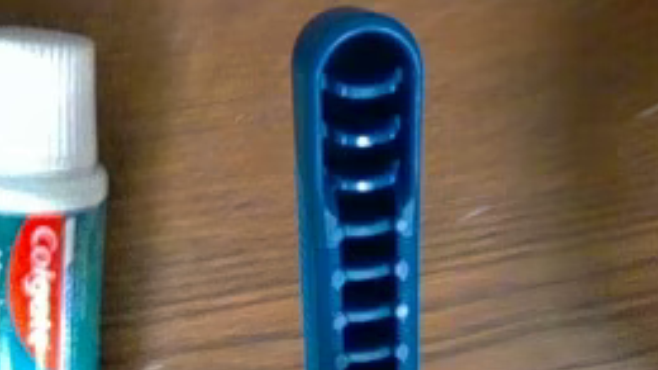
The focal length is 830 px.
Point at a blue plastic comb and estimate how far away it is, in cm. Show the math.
Location: (360, 69)
Edge pixels: (307, 344), (416, 344)
Size in pixels = 416 − 307 = 109 px
Real size ≈ 1.1 cm
Depth = focal length × real size ÷ size in pixels = 830 × 1.1 ÷ 109 = 8.4 cm
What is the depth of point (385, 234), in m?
0.081
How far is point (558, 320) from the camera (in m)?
0.152
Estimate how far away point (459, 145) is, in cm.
14.2
